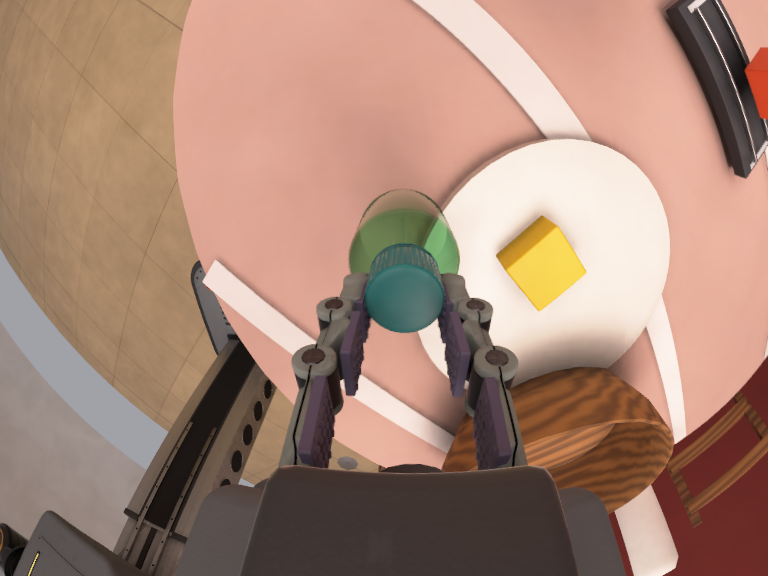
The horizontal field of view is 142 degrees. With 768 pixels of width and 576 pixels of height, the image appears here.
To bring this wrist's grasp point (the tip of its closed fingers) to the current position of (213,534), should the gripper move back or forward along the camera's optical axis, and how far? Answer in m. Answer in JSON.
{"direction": "back", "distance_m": 0.106}

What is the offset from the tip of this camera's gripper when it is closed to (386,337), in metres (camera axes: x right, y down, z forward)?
(-0.007, 0.038, 0.166)

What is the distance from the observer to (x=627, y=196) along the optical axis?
19.3 cm

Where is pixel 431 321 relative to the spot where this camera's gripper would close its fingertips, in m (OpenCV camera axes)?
(0.011, 0.003, -0.006)

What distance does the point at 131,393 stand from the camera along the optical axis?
5.579ft

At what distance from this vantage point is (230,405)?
2.338 feet

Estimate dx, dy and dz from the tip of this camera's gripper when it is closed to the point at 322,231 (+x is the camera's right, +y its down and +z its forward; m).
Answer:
(-0.061, -0.059, 0.117)

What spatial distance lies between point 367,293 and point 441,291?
31 mm

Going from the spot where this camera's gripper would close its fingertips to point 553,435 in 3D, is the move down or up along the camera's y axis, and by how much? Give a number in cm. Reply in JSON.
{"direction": "down", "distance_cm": 10.7}

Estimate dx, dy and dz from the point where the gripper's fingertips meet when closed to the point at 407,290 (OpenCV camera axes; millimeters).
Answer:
(0, -10, -13)

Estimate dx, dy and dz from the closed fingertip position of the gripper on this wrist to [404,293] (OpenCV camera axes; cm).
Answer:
(-0.1, -0.9, -1.2)

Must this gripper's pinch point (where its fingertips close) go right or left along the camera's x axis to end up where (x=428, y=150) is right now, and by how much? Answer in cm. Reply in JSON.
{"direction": "right", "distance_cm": 2.5}

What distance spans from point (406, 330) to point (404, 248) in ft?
0.119

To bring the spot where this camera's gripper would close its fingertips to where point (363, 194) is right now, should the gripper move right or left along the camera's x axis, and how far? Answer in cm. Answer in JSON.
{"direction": "left", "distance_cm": 2.6}

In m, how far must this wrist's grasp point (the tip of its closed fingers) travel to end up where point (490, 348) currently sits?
0.051

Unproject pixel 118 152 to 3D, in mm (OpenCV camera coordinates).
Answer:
(-1152, -588, 899)

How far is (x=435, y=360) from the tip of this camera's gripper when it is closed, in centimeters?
16.9

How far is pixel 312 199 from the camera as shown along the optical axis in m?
0.243

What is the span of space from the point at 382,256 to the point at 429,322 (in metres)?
0.036

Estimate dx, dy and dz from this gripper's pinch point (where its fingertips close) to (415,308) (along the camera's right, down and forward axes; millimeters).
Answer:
(4, -3, -9)
